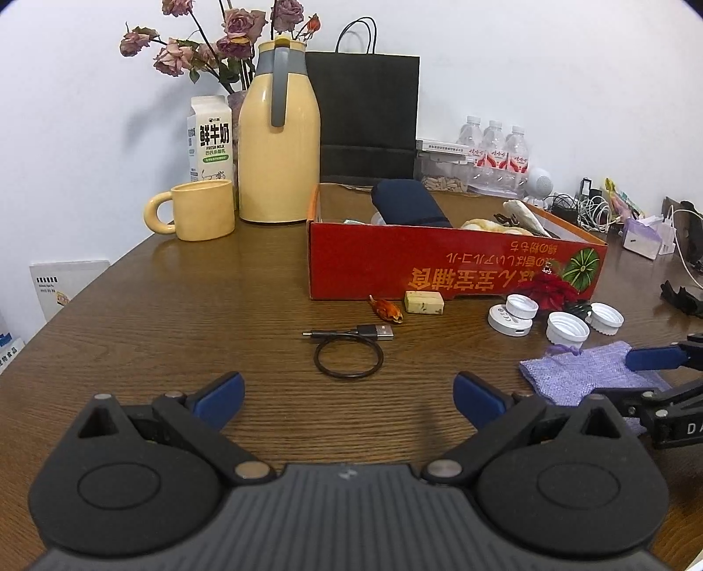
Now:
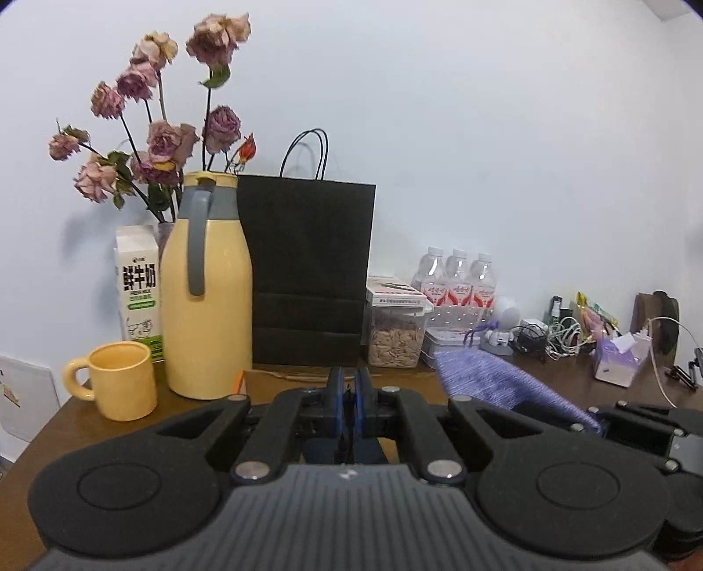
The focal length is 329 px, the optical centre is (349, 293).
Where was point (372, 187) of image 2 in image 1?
[417, 59]
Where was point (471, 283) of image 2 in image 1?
[506, 150]
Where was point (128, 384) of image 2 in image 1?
[213, 204]
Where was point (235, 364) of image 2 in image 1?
[307, 191]
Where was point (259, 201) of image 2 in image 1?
[320, 72]
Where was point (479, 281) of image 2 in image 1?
[514, 150]
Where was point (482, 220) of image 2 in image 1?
[514, 100]
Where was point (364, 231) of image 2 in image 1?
[412, 93]
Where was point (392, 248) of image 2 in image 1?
[435, 117]
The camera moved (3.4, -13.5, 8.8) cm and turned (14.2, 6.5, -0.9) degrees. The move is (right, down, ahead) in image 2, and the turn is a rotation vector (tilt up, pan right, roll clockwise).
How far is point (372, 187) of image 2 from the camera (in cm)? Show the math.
In image 1: (417, 59)
Lens distortion: too large to triangulate
Depth by eye ≈ 52.2 cm
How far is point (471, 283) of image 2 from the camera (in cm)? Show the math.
In image 1: (506, 150)
Lens distortion: too large to triangulate
Depth by eye ≈ 69.0 cm
